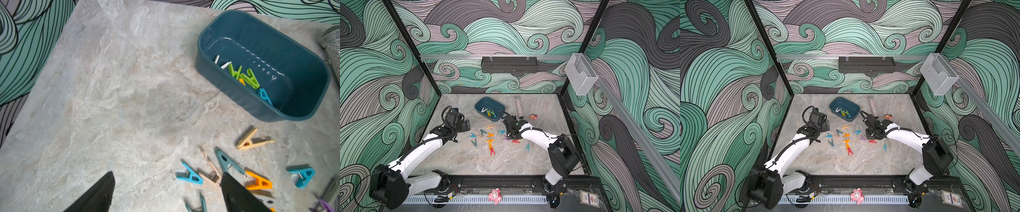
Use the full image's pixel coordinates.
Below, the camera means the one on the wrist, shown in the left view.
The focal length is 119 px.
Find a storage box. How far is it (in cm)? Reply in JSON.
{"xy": [220, 87], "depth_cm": 26.9}
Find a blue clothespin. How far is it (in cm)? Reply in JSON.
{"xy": [190, 176], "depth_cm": 21.6}
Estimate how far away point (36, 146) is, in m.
0.23
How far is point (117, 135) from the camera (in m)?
0.24
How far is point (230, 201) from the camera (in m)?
0.08
